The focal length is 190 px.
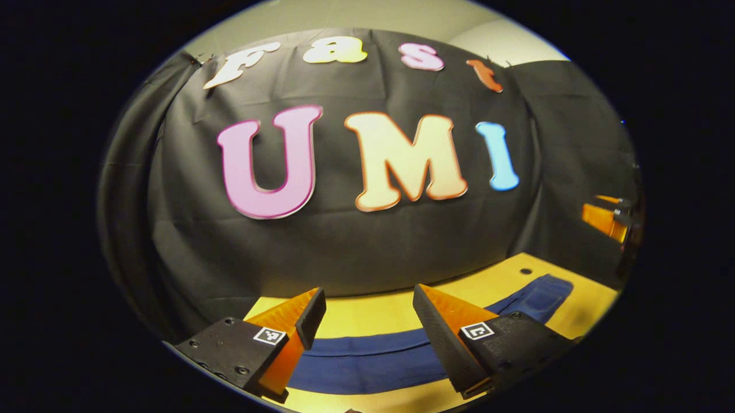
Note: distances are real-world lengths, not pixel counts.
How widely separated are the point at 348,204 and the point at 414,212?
0.09 meters

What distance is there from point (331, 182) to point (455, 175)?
17.5cm

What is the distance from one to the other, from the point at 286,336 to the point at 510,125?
48.7 cm

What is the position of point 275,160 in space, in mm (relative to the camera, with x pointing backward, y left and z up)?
(-195, 109, 62)

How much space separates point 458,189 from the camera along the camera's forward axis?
0.818 ft

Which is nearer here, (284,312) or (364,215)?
(284,312)

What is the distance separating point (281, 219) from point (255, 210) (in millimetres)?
37

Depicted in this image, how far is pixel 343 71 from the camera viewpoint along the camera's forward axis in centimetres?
19.6

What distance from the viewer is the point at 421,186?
0.751 ft

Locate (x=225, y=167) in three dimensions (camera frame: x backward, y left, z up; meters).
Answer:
(-0.179, 0.178, 0.056)

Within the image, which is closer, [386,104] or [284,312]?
[284,312]

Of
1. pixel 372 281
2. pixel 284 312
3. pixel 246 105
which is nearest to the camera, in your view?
pixel 284 312

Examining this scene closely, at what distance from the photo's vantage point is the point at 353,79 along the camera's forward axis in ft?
0.66

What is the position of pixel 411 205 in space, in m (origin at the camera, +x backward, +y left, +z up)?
(-0.233, -0.057, 0.002)

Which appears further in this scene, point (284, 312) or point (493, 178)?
point (493, 178)

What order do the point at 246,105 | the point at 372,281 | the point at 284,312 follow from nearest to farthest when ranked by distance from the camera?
the point at 284,312
the point at 246,105
the point at 372,281

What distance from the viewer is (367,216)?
226 millimetres

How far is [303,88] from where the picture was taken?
18.9 centimetres

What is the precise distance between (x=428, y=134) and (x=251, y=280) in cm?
34.8

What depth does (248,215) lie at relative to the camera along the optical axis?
0.646 feet

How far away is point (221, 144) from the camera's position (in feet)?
0.56

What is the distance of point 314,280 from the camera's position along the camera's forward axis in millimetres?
235

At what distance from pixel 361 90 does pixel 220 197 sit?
0.25m
